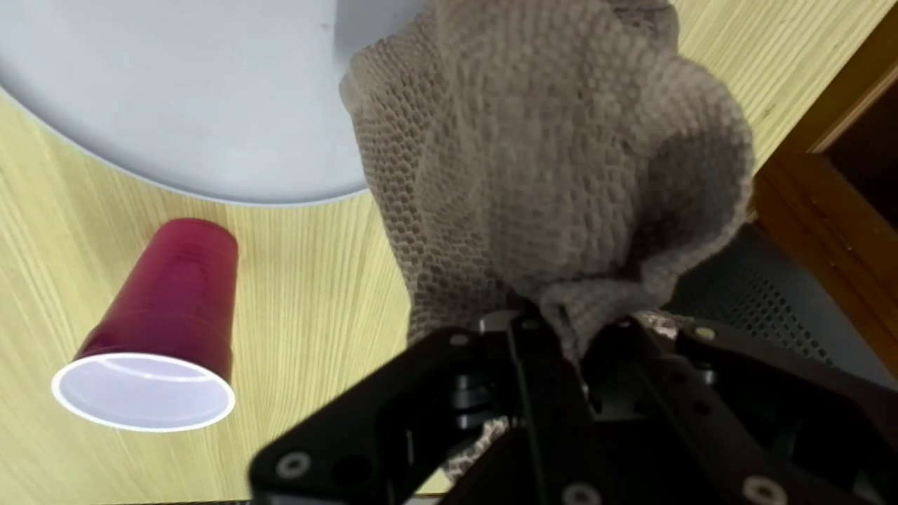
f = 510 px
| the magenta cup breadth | 86 millimetres |
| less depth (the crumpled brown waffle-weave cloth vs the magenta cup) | the crumpled brown waffle-weave cloth |
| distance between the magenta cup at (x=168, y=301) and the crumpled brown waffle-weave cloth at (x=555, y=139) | 262 millimetres |
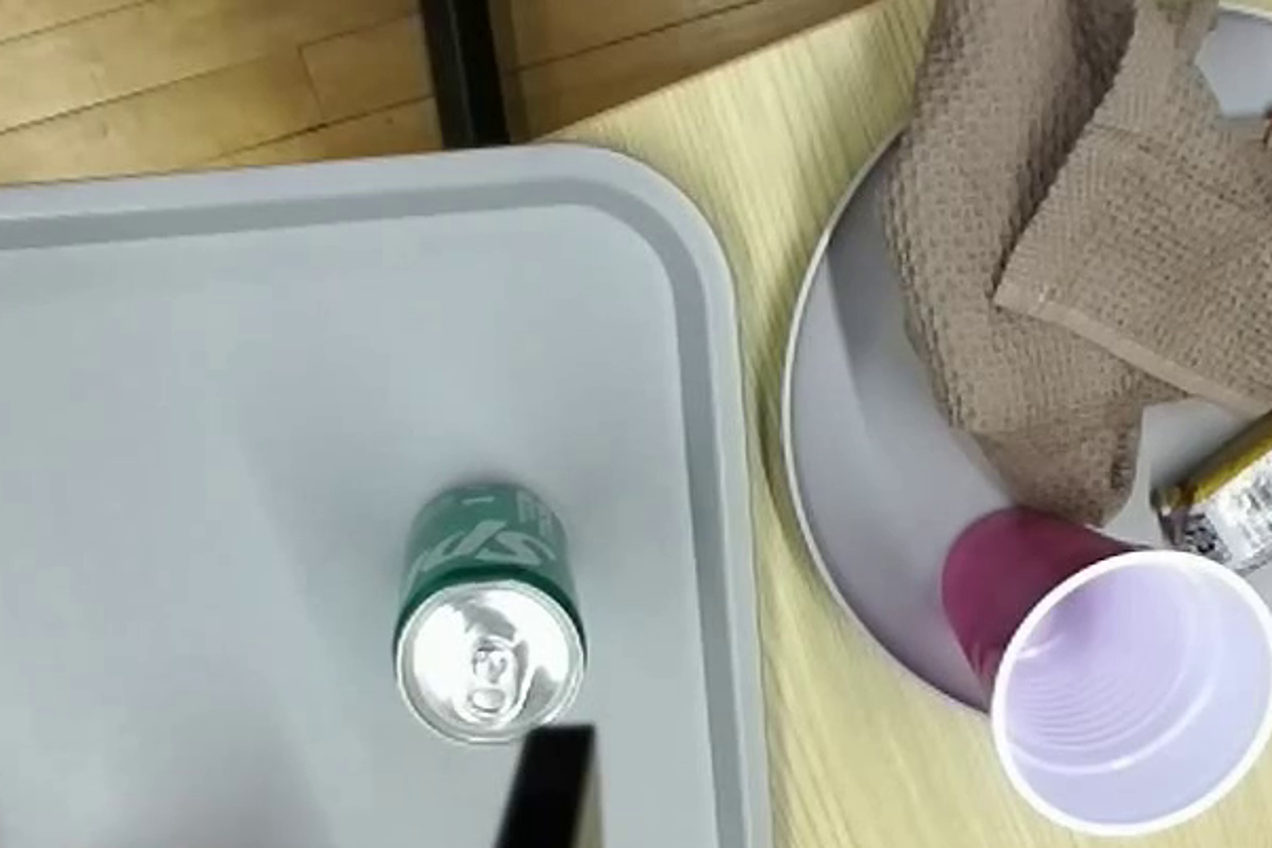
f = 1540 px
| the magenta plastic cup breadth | 101 millimetres |
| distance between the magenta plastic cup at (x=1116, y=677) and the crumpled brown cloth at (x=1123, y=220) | 159 millimetres |
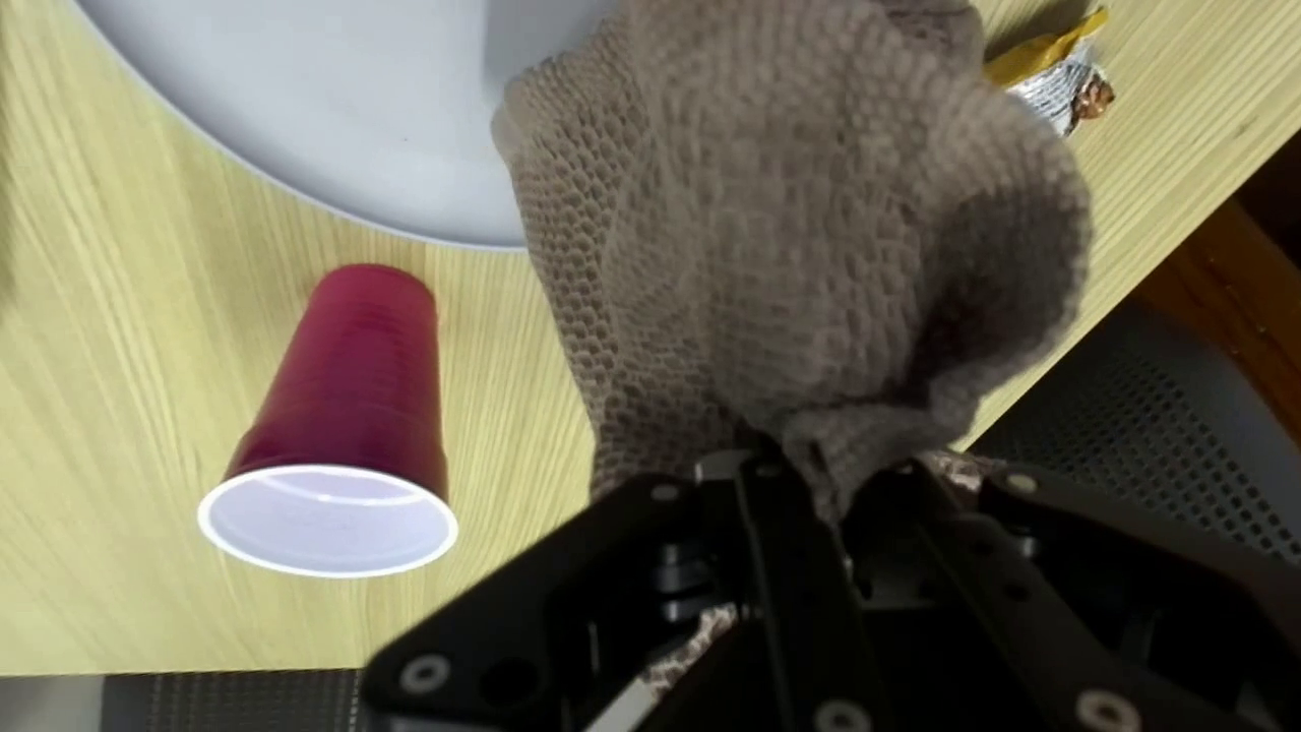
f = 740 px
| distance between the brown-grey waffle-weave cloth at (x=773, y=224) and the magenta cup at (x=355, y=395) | 211 millimetres |
